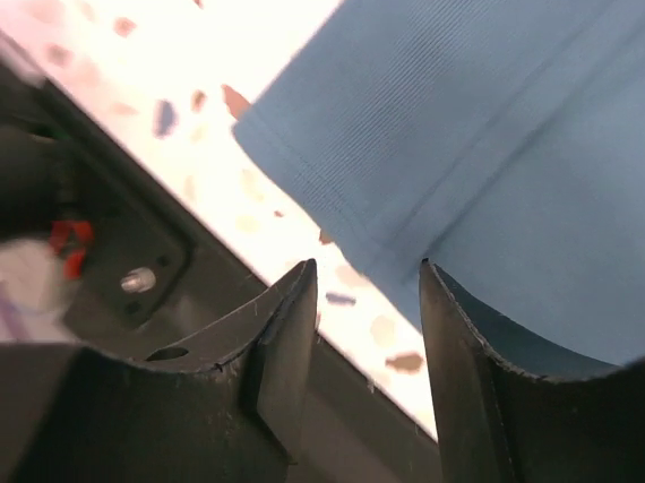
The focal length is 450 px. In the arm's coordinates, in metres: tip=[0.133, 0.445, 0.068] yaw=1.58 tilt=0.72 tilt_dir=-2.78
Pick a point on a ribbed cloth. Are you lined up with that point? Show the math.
Ribbed cloth: pixel (501, 114)
Spot straight below the gripper: (406, 231)
Gap right in the image ≈ 0.039 m
Gap up in the image ≈ 0.053 m
Image right, in the arm's axes = (cos(yaw), sin(yaw)) = (cos(1.58), sin(1.58)) = (-0.009, 1.000)
Image up, in the arm's axes = (-sin(yaw), cos(yaw)) = (-1.000, -0.009)
Move = gap right × image right + gap up × image up = 0.039 × (-0.009, 1.000) + 0.053 × (-1.000, -0.009) = (-0.053, 0.039) m
New position = tip + move = (0.133, 0.445) + (-0.053, 0.039) = (0.080, 0.484) m
Length of the move = √((-0.053)² + 0.039²) = 0.066 m
Lined up (within 0.02 m)? 0.066 ≥ 0.02, so no
